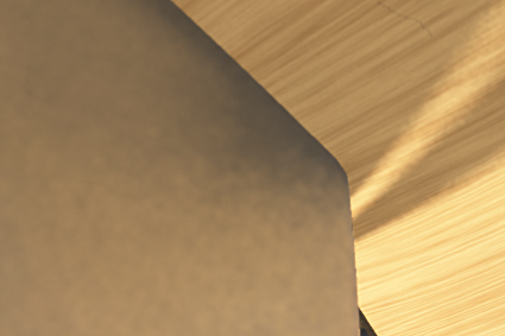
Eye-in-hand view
Q: Is moving up or moving down in the wrist cam view what aims the gripper at the bin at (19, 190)? Reply in plain English.
A: In my own camera frame, to point at the bin I have to go up.
Q: Is moving up or moving down in the wrist cam view what aims the gripper at the spot at (454, 331)? Reply in plain English.
A: In my own camera frame, to point at the spot at (454, 331) I have to go down.
Q: What's the z-distance of the bin from the camera? Answer in centimeters. Reply in plain English.
A: Judging by eye, the bin is 5 cm from the camera.
Q: right shift needed to reach the bin? Yes or no?
A: No
Q: left or right of the jaws: the spot at (454, 331)
Reply in plain English.
A: Measured against the claw, the spot at (454, 331) lies right.
